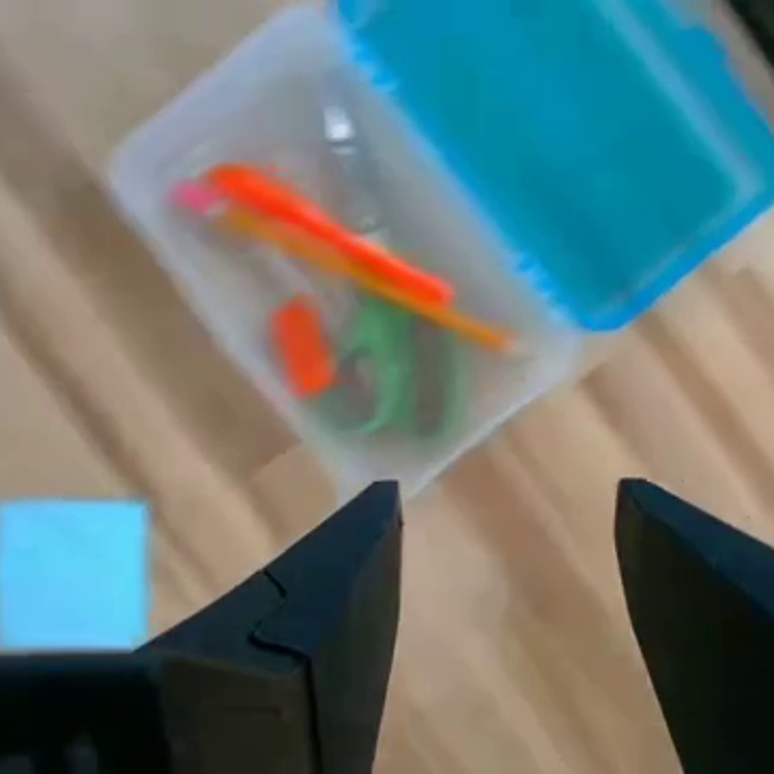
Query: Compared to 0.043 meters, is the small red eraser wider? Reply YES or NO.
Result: NO
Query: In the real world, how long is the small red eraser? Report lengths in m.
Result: Around 0.050 meters, longest side.
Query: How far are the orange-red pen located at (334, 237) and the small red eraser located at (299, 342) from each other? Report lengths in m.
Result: About 0.057 meters, straight-line.
